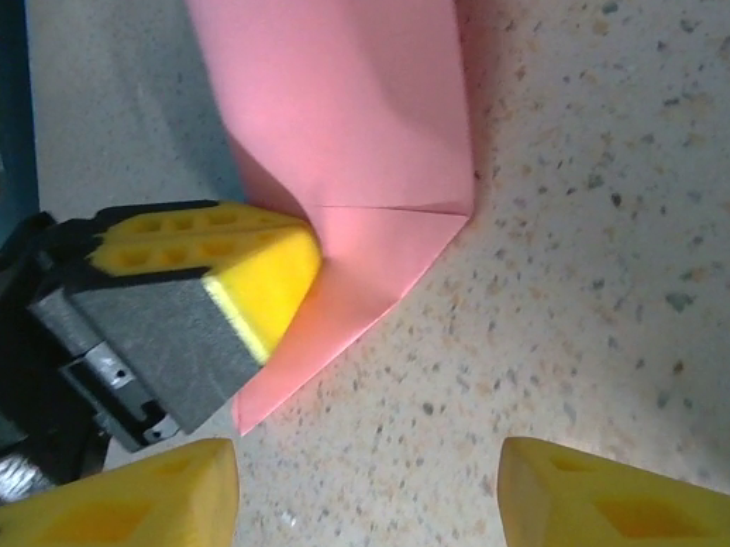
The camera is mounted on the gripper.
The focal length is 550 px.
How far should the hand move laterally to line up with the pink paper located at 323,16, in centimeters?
1.1 left
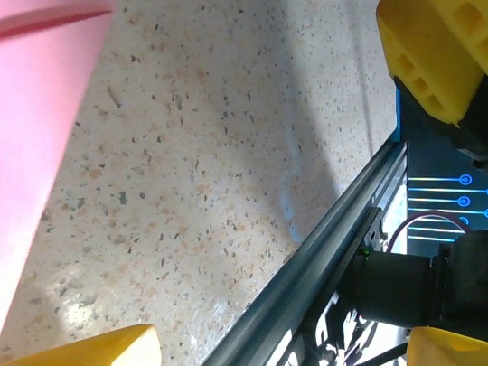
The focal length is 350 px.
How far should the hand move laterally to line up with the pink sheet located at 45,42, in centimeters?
5.6 left
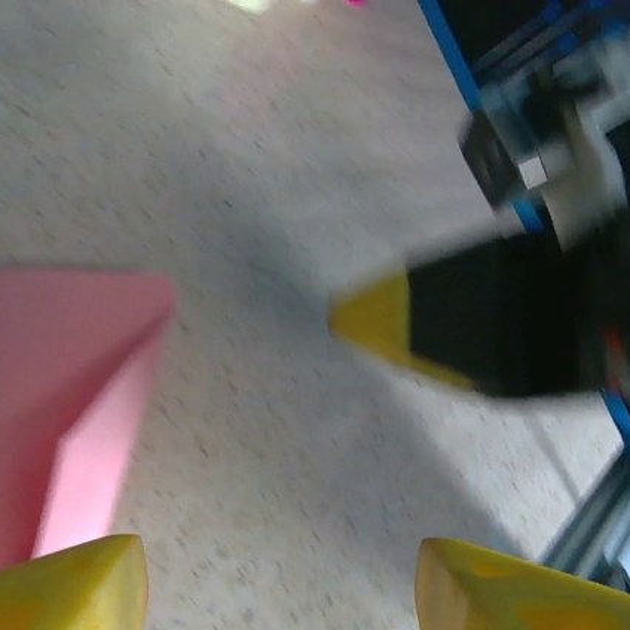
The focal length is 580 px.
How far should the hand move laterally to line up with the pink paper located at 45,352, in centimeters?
9.4 left
